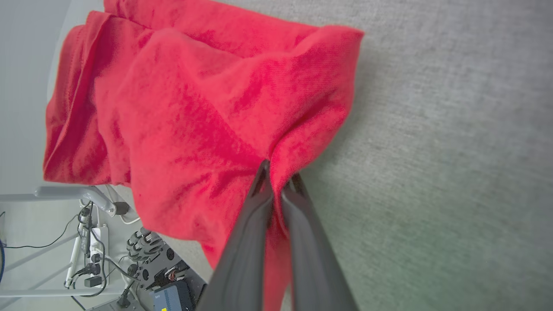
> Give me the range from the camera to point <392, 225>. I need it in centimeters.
9.3cm.
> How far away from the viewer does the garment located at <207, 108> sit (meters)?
0.116m.
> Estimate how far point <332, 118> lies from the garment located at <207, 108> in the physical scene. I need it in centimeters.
6.7cm.
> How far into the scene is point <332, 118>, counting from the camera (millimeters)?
95mm.
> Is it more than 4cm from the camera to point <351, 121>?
Yes.
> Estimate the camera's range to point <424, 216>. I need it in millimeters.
87mm.
